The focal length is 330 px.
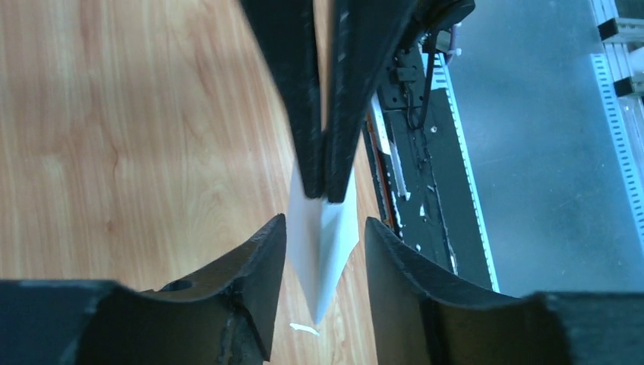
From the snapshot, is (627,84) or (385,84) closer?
(385,84)

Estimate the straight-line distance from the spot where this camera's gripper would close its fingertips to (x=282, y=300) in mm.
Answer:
201

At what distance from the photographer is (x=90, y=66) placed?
0.948 feet

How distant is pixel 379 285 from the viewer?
104 millimetres

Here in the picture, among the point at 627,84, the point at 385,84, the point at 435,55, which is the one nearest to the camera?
the point at 385,84

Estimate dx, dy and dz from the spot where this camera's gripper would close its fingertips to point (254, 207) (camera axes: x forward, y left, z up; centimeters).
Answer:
(17.5, 7.1, -0.5)

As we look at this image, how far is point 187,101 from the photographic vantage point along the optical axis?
315 mm

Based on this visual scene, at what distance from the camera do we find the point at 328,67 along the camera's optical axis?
2.98 inches

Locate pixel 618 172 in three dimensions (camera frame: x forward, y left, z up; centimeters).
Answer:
(55.6, -49.8, 2.2)

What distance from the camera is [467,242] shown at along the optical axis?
412mm

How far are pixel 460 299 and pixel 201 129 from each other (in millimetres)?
302

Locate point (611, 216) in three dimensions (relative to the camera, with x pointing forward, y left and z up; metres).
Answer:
(0.531, -0.465, -0.050)

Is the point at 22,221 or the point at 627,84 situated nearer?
the point at 22,221

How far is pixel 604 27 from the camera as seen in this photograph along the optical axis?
0.594 metres

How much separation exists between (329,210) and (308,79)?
5.5 cm

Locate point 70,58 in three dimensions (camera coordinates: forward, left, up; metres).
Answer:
(0.284, 0.225, 0.111)

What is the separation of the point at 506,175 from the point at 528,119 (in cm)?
10.8

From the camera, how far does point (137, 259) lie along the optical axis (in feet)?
0.922

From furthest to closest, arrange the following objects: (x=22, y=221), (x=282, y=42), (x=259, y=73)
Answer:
(x=259, y=73), (x=22, y=221), (x=282, y=42)

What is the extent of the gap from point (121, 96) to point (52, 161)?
78 mm

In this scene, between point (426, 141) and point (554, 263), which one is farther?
point (554, 263)

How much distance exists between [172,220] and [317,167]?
0.798 ft

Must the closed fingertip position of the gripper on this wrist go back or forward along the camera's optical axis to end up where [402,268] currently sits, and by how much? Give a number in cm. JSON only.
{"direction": "back", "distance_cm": 6.1}

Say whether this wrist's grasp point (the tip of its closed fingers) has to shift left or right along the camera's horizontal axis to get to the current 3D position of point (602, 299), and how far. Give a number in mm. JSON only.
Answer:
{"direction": "right", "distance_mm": 29}

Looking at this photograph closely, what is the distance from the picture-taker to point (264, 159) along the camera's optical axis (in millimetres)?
335

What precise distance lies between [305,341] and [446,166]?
0.873ft

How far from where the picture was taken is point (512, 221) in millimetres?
447
